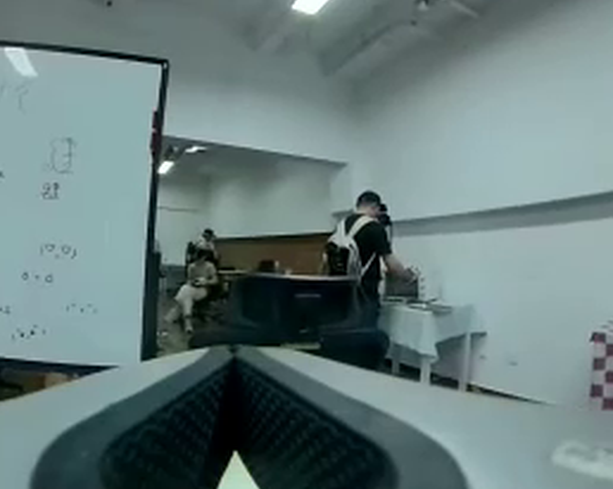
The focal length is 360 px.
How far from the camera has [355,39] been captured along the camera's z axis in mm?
3284

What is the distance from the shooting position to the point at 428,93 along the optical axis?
3.081m

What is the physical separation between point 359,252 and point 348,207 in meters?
1.594

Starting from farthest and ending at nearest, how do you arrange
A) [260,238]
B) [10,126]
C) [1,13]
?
[260,238] → [1,13] → [10,126]

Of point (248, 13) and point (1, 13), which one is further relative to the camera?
point (248, 13)

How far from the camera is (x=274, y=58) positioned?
132.37 inches

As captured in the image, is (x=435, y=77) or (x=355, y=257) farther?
(x=435, y=77)

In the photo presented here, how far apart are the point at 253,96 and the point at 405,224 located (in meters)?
1.912

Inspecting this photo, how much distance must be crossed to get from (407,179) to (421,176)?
6.59 inches

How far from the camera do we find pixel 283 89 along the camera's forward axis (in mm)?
3419

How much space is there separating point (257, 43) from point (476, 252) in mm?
2755

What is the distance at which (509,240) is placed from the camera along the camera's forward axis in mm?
2656

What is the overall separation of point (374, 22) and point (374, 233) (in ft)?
6.941

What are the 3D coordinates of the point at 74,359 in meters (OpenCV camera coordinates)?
(-0.572, 0.321, 0.794)

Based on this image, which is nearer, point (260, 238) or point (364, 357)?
point (364, 357)

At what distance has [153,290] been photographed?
2.921ft

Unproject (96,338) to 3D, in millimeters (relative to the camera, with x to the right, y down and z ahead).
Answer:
(-524, 262, 821)

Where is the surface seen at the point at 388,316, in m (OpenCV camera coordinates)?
(0.615, 0.545, 2.760)

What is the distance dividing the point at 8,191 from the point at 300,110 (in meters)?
3.164

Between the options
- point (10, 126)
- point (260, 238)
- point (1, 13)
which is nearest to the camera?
point (10, 126)

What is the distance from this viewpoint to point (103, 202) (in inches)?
32.57

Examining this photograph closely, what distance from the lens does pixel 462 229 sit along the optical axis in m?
2.990

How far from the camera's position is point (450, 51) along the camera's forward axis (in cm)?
285.4
